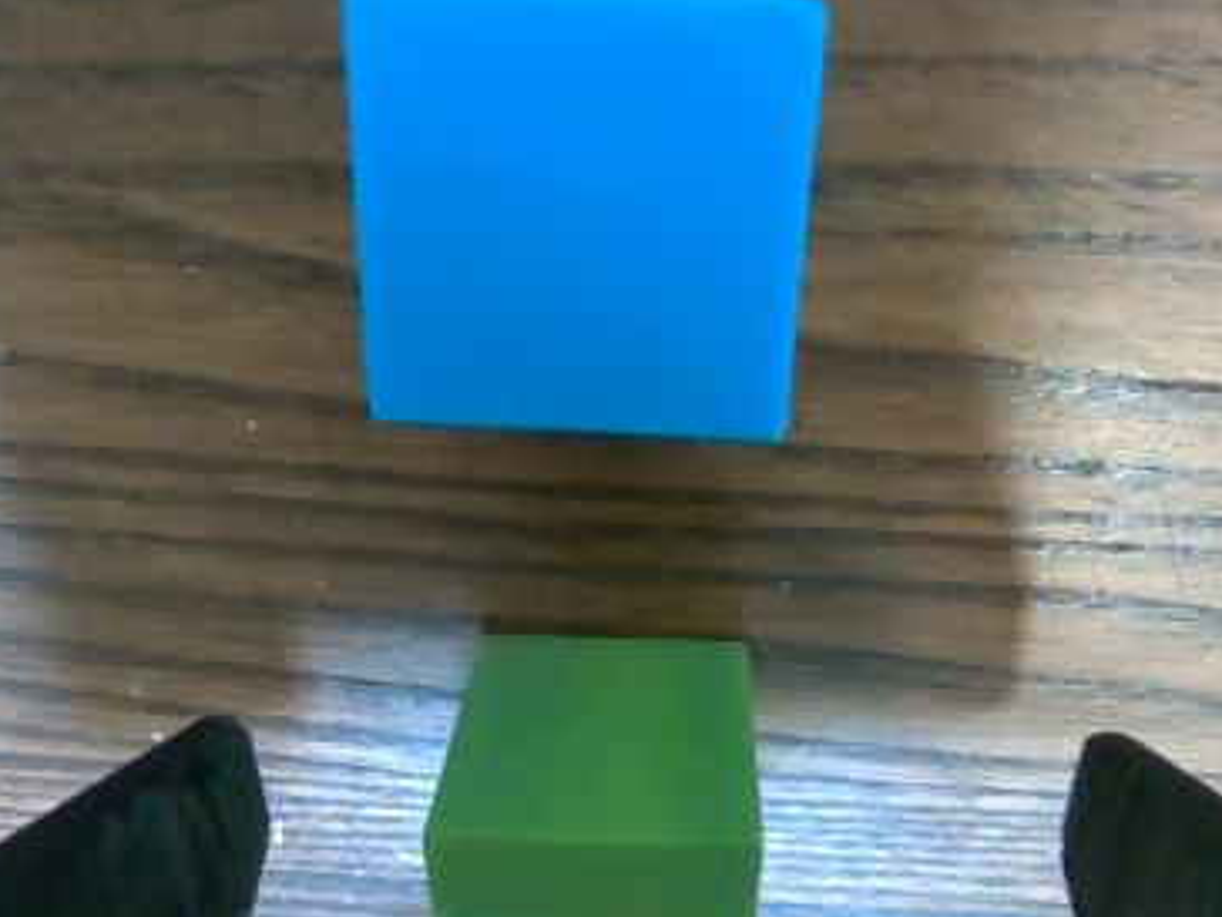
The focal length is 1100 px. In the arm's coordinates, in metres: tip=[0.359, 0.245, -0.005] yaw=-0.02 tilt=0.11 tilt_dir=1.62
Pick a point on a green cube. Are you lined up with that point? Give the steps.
Green cube: at (592, 831)
Where the gripper would land: (659, 782)
Offset right in the picture: about -0.004 m
Offset up in the picture: about 0.007 m (measured in the arm's xy plane; from this camera angle, the point appears below the landing spot)
Picture right, in the arm's axes = (cos(yaw), sin(yaw)) = (cos(-0.02), sin(-0.02)) = (1.000, -0.020)
Picture up, in the arm's axes = (-sin(yaw), cos(yaw)) = (0.020, 1.000)
Move = offset right * picture right + offset up * picture up = -0.004 * (1.000, -0.020) + 0.007 * (0.020, 1.000) = (-0.004, 0.007) m
Target = tip + move = (0.359, 0.245) + (-0.004, 0.007) = (0.355, 0.252) m
Distance to move = sqrt((-0.004)^2 + 0.007^2) = 0.008 m
Lined up (within 0.02 m)? 0.008 < 0.02, so yes
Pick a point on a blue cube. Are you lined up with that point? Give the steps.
Blue cube: at (582, 199)
Where the gripper would land: (659, 782)
Offset right in the picture: about -0.005 m
Offset up in the picture: about 0.055 m
Picture right, in the arm's axes = (cos(yaw), sin(yaw)) = (cos(-0.02), sin(-0.02)) = (1.000, -0.020)
Picture up, in the arm's axes = (-sin(yaw), cos(yaw)) = (0.020, 1.000)
Move = offset right * picture right + offset up * picture up = -0.005 * (1.000, -0.020) + 0.055 * (0.020, 1.000) = (-0.004, 0.055) m
Target = tip + move = (0.359, 0.245) + (-0.004, 0.055) = (0.355, 0.300) m
Distance to move = sqrt((-0.004)^2 + 0.055^2) = 0.055 m
Lined up (within 0.02 m)? 0.055 >= 0.02, so no
